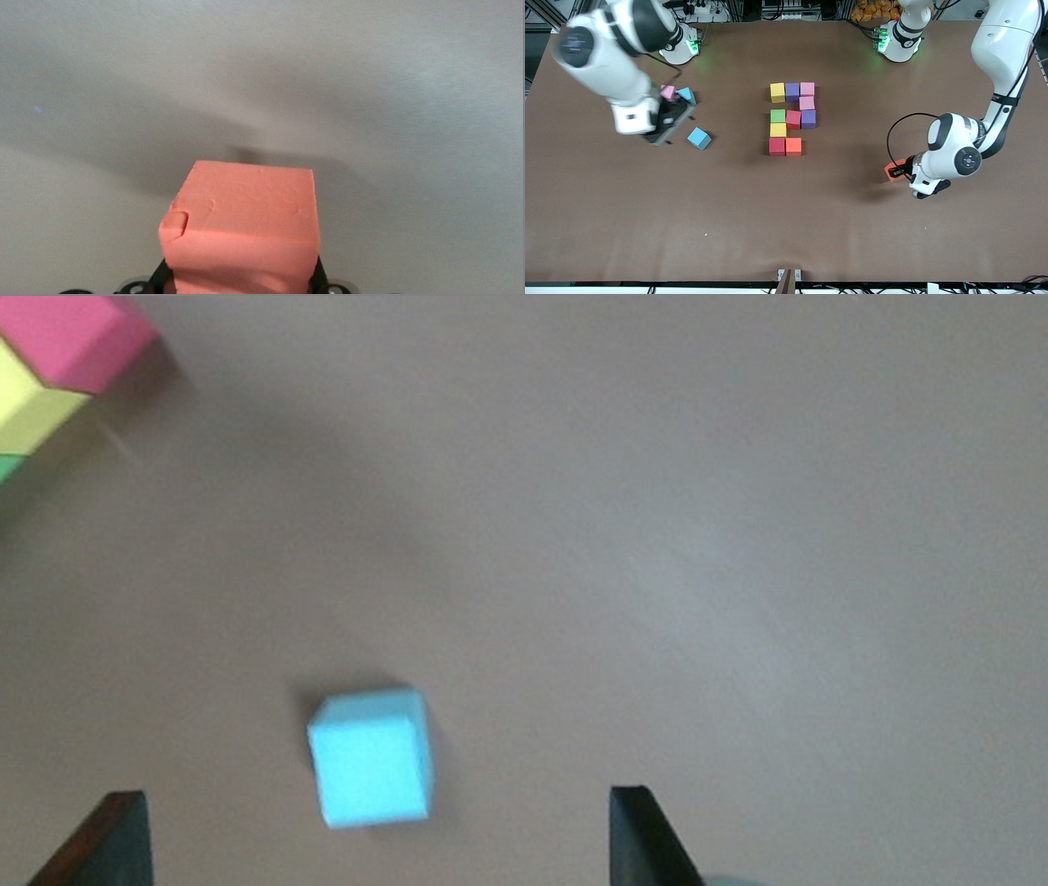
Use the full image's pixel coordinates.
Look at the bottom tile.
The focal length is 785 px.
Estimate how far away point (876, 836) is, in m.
0.498
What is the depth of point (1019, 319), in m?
0.474
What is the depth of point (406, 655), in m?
0.511
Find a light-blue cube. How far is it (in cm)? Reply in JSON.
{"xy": [369, 756], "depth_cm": 45.6}
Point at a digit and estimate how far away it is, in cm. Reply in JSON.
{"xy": [106, 885], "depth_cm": 13.1}
